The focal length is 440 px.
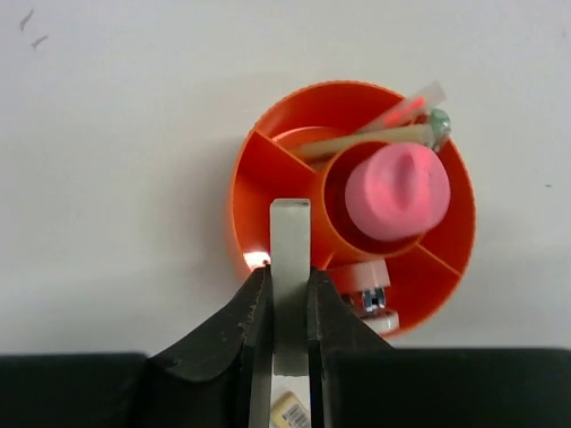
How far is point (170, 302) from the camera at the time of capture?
1.006 feet

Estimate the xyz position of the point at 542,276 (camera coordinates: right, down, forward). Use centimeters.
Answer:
(22.6, 5.5, 37.4)

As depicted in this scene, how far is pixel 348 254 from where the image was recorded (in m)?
0.227

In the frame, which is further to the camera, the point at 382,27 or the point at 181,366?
the point at 382,27

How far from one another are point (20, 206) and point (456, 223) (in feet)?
0.922

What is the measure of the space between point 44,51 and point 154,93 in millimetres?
77

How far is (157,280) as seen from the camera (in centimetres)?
30.8

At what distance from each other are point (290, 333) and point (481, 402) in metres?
0.111

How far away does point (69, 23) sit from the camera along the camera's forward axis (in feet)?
1.068

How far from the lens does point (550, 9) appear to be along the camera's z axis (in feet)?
1.408

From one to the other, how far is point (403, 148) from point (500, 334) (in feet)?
0.794

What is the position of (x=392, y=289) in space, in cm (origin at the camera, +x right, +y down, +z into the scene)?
(6.9, 4.9, 28.1)

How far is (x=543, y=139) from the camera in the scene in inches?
15.73

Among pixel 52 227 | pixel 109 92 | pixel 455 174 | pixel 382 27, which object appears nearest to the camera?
pixel 455 174

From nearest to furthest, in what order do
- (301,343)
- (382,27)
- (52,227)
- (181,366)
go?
(181,366) → (301,343) → (52,227) → (382,27)

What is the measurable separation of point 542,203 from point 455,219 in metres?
0.171

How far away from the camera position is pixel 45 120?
0.311m

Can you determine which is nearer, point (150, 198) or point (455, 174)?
point (455, 174)

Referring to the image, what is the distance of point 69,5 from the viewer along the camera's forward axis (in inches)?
12.91

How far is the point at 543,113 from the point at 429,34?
13.4 centimetres

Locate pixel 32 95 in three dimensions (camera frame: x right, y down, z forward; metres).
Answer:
(-0.172, -0.081, 0.312)

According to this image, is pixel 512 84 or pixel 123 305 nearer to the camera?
pixel 123 305

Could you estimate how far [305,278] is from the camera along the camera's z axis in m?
0.135
